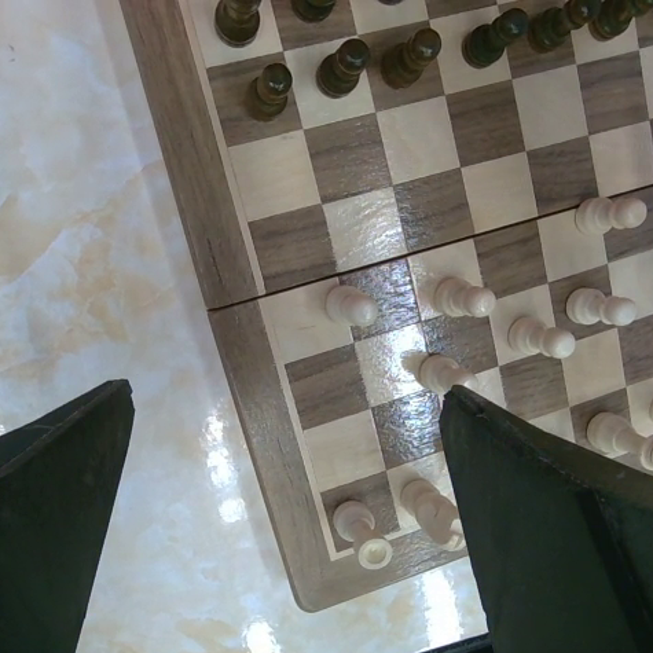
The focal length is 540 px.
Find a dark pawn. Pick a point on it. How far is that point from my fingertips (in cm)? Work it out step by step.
Where the fingertips would meet: at (282, 400), depth ≈ 14.9 cm
Dark pawn: at (404, 61), depth ≈ 19.7 cm
Ahead = object depth − fingertip depth = 19.7 − 14.9 = 4.8 cm
Right of the fingertips ≈ 4.5 cm
Down from the fingertips ≈ -11.9 cm
Total distance = √(ahead² + right² + down²) = √(4.8² + 4.5² + (-11.9)²) = 13.6 cm
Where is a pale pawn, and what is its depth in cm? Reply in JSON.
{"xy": [352, 518], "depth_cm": 22.6}
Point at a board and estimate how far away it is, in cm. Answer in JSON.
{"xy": [337, 413], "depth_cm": 22.7}
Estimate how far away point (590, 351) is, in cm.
24.4
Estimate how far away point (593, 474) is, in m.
0.084
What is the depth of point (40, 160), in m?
0.218
